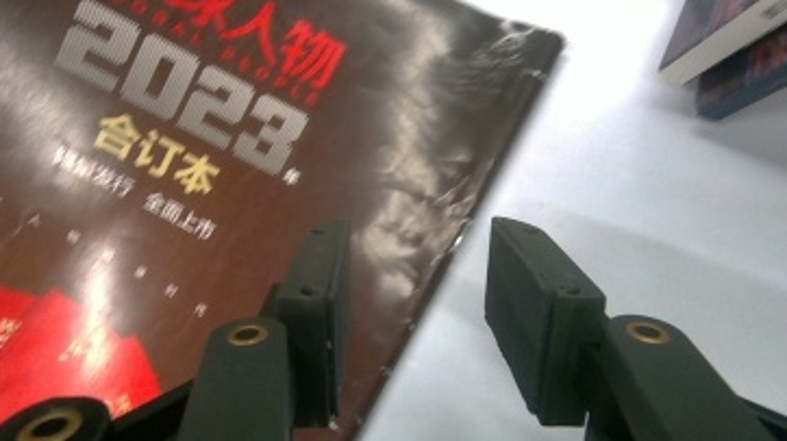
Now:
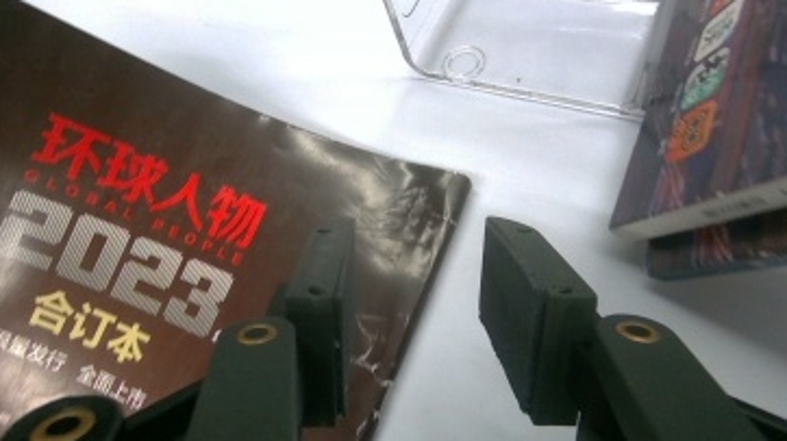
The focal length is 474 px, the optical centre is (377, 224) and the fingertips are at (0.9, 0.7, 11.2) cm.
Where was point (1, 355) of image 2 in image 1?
[67, 175]
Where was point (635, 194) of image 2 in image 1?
[689, 31]
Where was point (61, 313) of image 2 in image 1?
[127, 139]
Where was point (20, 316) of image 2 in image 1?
[85, 137]
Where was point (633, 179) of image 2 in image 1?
[686, 21]
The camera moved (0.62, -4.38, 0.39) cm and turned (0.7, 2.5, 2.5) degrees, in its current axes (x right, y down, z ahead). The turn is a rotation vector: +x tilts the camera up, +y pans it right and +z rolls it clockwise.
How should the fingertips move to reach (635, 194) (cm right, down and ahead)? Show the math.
Same point in image 1: (689, 31)
Lens distortion: small
Corrected for the turn = (689, 31) rotated by (-0.7, -2.5, -2.5) degrees = (651, 30)
Shift in y = 30 - 194 = -164 px
Pixels from centre = 30 - 224 = -194 px
Depth = (focal length * move down - pixels from centre * move ahead) / shift = (474 * (-4.38) - (-194) * 0.39) / (-164) = (-2076.12 - (-75.66)) / (-164) = -2000.46 / (-164) = 12.2 cm
Right of the camera = (x - centre x) * depth / focal length = (635 - 377) * 12.2 / 474 = 6.6 cm
Down from the camera = (y - centre y) * depth / focal length = (194 - 224) * 12.2 / 474 = -0.8 cm
Offset = (right, down, depth) - fingertips = (6.6, -0.8, 12.2) - (0.9, 0.7, 11.2) = (5.7, -1.5, 1.0) cm
Would closing now pinch that exact spot? no
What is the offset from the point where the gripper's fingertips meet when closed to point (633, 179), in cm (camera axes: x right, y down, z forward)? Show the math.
Same point in image 1: (686, 21)
Lens distortion: small
Corrected for the turn = (686, 21) rotated by (-0.7, -2.5, -2.5) degrees = (647, 21)
Shift in y = 21 - 179 = -158 px
Pixels from centre = 21 - 224 = -203 px
Depth = (focal length * move down - pixels from centre * move ahead) / shift = (474 * (-4.38) - (-203) * 0.39) / (-158) = (-2076.12 - (-79.17)) / (-158) = -1996.95 / (-158) = 12.6 cm
Right of the camera = (x - centre x) * depth / focal length = (633 - 377) * 12.6 / 474 = 6.8 cm
Down from the camera = (y - centre y) * depth / focal length = (179 - 224) * 12.6 / 474 = -1.2 cm
Offset = (right, down, depth) - fingertips = (6.8, -1.2, 12.6) - (0.9, 0.7, 11.2) = (5.9, -1.9, 1.4) cm
Would closing now pinch that exact spot? no
